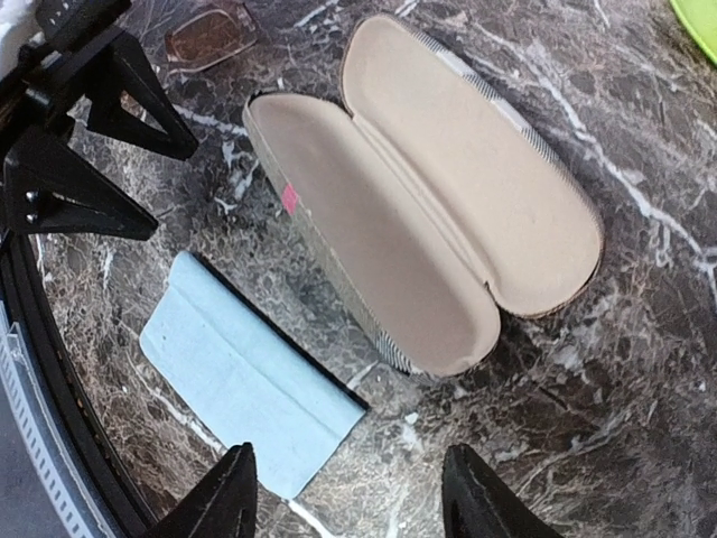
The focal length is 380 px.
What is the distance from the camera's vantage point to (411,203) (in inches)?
6.78

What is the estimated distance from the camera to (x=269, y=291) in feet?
0.65

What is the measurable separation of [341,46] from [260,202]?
11.3 centimetres

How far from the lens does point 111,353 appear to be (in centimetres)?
22.6

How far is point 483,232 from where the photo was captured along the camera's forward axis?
0.16 meters

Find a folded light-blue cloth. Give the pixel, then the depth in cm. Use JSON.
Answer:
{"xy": [241, 376], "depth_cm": 19.1}

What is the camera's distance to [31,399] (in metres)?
0.25

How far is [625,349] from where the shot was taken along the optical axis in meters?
0.14

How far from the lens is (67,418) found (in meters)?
0.23

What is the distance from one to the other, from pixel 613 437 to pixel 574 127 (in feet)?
0.50

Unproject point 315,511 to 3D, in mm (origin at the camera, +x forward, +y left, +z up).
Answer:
(168, 16, -122)

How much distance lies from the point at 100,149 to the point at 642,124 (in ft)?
1.28

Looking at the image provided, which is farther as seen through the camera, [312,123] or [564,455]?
[312,123]

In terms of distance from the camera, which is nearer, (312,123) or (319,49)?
(312,123)

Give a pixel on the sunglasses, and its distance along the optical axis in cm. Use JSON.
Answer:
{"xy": [210, 36], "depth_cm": 22.7}

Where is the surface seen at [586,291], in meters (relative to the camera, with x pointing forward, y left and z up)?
(0.151, -0.108, -0.010)

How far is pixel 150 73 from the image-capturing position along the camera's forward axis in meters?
0.16

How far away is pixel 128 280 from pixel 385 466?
19.9 cm

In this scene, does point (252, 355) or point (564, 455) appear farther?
point (252, 355)
